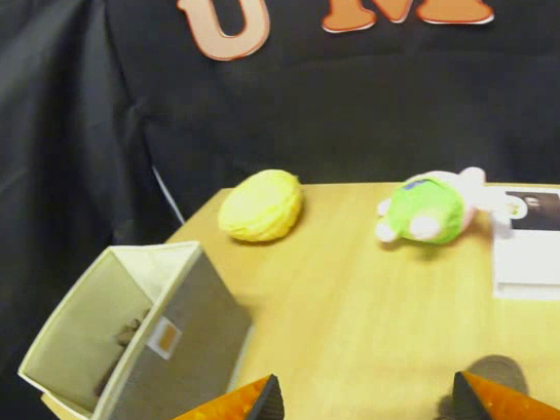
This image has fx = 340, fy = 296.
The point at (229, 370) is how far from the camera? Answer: 0.390m.
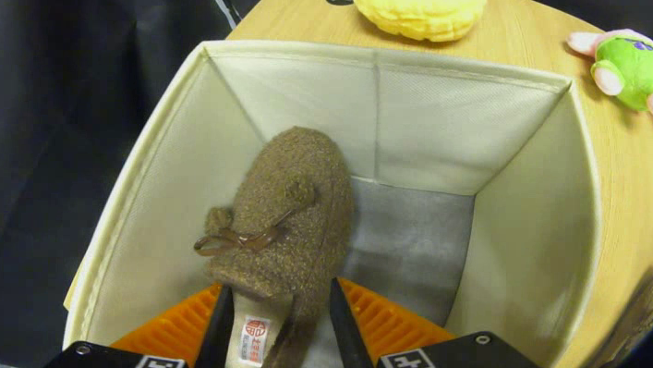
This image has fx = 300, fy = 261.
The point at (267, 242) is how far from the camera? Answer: 0.161m.
